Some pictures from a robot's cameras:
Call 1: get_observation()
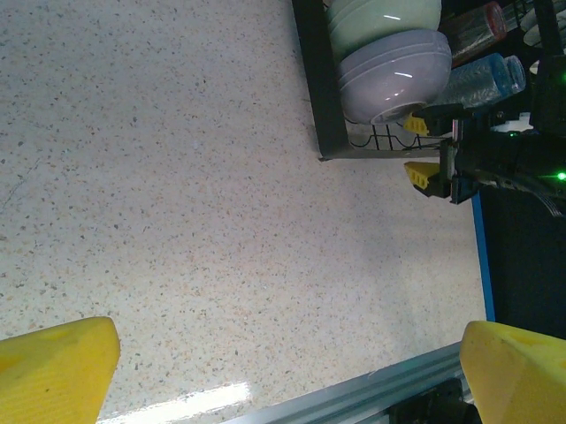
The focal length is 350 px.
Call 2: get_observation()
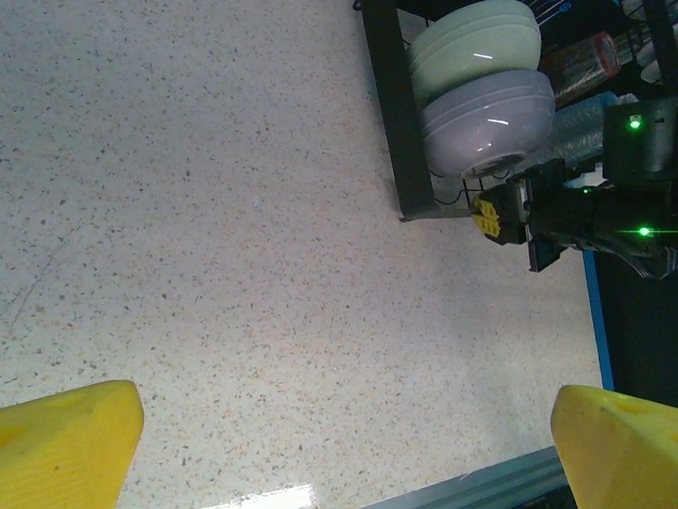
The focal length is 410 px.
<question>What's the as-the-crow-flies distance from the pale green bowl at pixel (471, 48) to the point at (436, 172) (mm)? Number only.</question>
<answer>129</answer>
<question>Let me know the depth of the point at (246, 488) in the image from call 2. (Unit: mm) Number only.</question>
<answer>327</answer>
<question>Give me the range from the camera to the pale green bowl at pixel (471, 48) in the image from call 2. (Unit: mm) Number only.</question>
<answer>406</answer>
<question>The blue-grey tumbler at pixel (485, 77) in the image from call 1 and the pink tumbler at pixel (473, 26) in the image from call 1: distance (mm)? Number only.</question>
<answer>95</answer>
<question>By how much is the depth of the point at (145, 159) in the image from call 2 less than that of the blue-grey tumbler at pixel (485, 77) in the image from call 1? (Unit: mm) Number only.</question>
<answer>176</answer>
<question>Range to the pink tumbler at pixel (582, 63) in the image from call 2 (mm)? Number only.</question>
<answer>544</answer>
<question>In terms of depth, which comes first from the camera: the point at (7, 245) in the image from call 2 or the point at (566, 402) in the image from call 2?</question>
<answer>point at (566, 402) in the image from call 2</answer>
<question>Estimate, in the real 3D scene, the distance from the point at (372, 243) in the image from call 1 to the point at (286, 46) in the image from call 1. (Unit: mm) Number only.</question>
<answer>309</answer>
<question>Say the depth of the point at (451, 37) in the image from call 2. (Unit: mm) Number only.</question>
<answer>410</answer>
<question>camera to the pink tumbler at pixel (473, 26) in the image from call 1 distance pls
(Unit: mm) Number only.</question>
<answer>534</answer>
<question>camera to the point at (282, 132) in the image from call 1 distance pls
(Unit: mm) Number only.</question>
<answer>444</answer>
